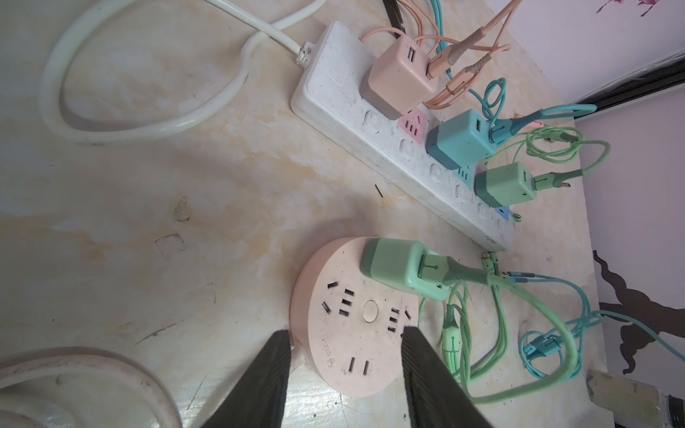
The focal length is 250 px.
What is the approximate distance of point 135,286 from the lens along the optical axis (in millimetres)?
133

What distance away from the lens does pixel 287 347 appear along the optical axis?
95mm

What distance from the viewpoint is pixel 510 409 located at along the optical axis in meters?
0.315

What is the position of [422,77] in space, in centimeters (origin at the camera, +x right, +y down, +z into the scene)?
(5.6, -8.9, 16.9)

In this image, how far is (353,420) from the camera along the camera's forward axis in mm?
195

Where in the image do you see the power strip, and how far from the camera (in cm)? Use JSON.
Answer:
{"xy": [333, 74], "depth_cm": 18.4}

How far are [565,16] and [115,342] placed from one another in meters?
0.823

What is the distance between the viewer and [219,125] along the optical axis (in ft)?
0.539

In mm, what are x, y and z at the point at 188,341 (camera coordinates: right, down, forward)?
(-87, 67, 144)

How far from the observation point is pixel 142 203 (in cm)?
13.8

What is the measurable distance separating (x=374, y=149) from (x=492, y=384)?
11.79 inches

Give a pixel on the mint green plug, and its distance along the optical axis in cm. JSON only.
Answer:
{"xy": [503, 185], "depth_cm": 25.1}

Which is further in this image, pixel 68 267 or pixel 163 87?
pixel 163 87

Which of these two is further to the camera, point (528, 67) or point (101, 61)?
point (528, 67)

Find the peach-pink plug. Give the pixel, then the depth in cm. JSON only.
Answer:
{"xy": [402, 78], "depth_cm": 17.1}

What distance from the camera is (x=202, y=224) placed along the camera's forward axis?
153 mm

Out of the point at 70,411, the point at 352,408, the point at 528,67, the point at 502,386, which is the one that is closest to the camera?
the point at 70,411

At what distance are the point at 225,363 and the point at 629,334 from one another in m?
0.880

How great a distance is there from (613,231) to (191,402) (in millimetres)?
924

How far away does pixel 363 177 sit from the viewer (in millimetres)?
229

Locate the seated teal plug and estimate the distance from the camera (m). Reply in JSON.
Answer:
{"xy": [460, 139], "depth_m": 0.210}
